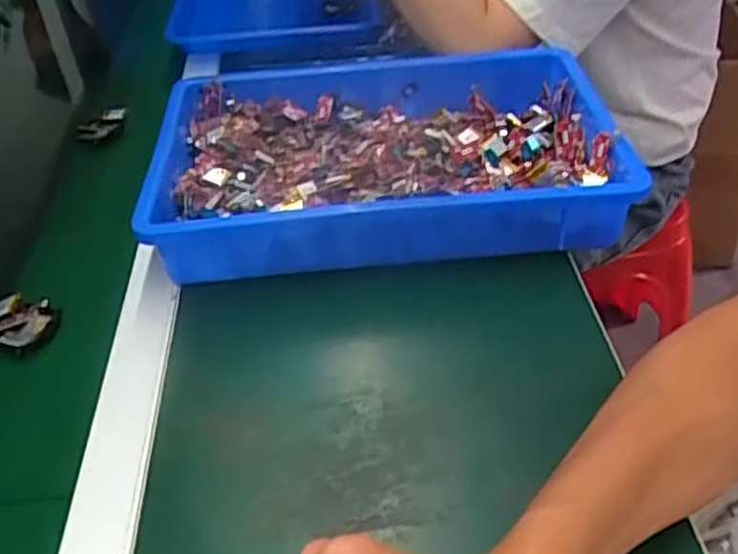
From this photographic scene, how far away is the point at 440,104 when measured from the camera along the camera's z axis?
68.6 cm

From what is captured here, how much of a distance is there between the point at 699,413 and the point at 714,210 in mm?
1233

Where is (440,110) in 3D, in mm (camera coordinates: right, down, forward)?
(65, -150, 682)

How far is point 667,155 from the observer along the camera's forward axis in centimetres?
92.1

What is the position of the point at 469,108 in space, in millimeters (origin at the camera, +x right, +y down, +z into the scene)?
(90, -151, 678)

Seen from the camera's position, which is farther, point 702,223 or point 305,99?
point 702,223

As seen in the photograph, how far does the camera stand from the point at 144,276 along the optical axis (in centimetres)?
56.2

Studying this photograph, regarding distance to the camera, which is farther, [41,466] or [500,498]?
[41,466]

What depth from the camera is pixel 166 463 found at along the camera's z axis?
44.3 cm

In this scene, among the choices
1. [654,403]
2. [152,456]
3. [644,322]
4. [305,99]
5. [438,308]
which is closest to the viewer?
[654,403]

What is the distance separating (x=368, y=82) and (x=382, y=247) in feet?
0.754

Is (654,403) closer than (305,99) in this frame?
Yes

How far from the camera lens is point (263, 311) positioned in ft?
1.800

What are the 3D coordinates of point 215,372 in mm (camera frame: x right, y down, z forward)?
(-103, 64, 506)

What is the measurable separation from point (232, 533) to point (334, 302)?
0.198m

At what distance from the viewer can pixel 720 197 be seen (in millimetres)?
1481

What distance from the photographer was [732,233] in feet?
5.012

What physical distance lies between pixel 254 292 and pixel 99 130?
32.2 centimetres

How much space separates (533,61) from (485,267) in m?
0.246

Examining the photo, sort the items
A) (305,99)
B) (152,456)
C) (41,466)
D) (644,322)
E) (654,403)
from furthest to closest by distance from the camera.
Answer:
(644,322), (41,466), (305,99), (152,456), (654,403)

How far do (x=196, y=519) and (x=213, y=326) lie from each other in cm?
15.9

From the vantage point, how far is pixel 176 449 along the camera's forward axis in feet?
1.485

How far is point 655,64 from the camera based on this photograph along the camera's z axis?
2.896 feet
